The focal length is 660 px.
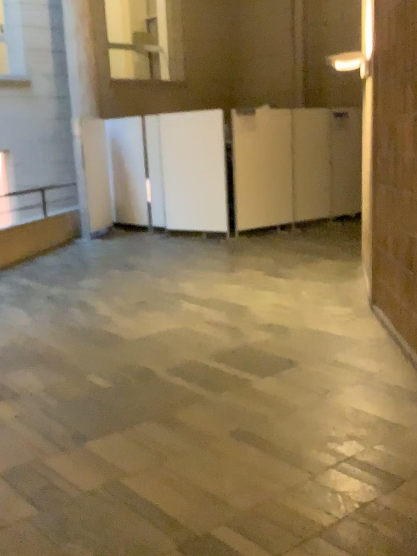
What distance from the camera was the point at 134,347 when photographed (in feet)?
15.5

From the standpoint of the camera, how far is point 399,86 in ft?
13.5

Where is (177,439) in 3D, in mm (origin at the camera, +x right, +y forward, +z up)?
(-154, 3292, -807)

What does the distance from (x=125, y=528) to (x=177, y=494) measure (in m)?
0.30

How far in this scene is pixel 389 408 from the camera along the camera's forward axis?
11.5 feet

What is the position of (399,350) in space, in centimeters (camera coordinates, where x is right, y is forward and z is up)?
(127, 437, -48)

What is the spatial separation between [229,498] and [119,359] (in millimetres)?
1924

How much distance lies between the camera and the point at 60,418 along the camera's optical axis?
361 centimetres

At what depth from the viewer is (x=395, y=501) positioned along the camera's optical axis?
2.64 m

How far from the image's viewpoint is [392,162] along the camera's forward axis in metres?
4.38

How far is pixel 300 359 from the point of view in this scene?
170 inches

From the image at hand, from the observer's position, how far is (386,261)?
15.5 feet

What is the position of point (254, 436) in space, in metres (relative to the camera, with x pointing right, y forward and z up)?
(0.23, 3.28, -0.79)

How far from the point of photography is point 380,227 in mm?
4831
